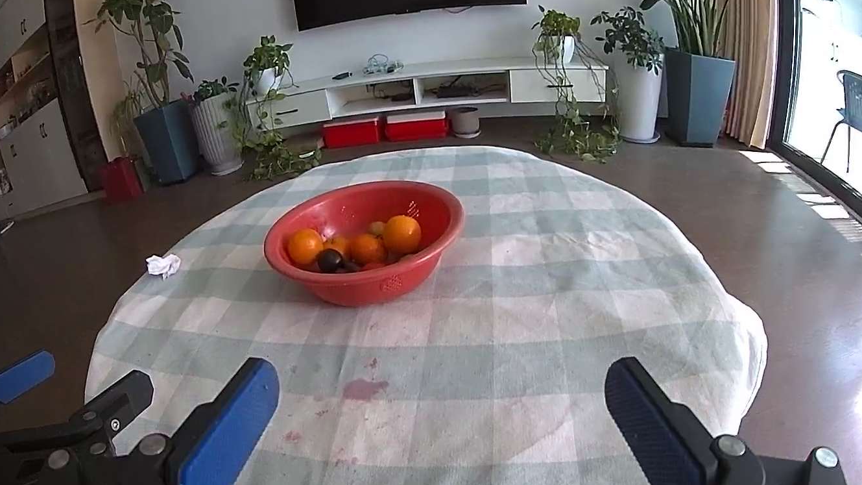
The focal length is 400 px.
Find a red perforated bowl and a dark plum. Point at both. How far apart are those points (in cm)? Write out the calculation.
Red perforated bowl: pixel (373, 290), depth: about 32.9 cm
Dark plum: pixel (329, 260), depth: about 36.8 cm
Gap across the image: about 5.5 cm
Depth gap = 36.8 - 32.9 = 3.9 cm
Total distance = sqrt(gap across the image^2 + depth gap^2) = sqrt(5.5^2 + 3.9^2) = 6.7 cm
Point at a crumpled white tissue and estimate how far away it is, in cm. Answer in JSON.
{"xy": [163, 265], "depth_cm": 42.0}
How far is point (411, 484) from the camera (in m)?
0.210
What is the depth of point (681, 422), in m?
0.072
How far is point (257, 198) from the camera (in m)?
0.604
